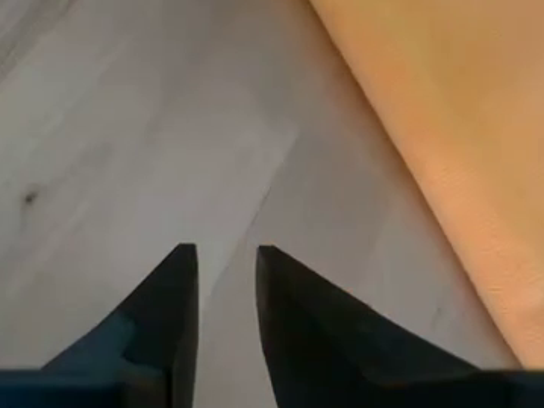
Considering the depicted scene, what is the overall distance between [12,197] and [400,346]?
11.8 cm

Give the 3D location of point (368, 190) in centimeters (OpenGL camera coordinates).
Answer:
(3.6, 0.5, -20.0)

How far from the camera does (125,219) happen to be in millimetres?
152

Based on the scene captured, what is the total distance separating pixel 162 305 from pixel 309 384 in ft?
0.08

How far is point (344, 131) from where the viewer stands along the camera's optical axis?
201 millimetres

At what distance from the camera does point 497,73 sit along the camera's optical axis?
0.651 feet

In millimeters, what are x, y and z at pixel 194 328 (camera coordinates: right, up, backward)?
(-14, -22, -86)

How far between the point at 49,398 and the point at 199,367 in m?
0.13

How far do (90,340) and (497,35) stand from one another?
194mm

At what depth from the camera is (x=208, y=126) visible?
173 mm

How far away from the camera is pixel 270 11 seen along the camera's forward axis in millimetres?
198

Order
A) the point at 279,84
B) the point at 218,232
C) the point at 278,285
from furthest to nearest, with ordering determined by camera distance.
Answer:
the point at 279,84, the point at 218,232, the point at 278,285

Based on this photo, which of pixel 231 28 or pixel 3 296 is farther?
pixel 231 28

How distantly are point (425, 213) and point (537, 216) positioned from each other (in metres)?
0.04

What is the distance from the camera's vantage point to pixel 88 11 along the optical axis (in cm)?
16.2

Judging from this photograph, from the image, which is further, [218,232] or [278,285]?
[218,232]

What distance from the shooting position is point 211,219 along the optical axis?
166 millimetres

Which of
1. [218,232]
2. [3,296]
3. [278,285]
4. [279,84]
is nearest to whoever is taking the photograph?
[278,285]

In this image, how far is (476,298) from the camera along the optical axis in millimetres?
212

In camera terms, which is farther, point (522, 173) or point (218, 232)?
point (522, 173)

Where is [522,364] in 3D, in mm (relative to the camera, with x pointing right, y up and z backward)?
(94, -62, -208)

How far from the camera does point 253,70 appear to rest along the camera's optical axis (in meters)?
0.19

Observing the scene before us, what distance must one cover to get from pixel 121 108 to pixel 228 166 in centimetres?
4.2
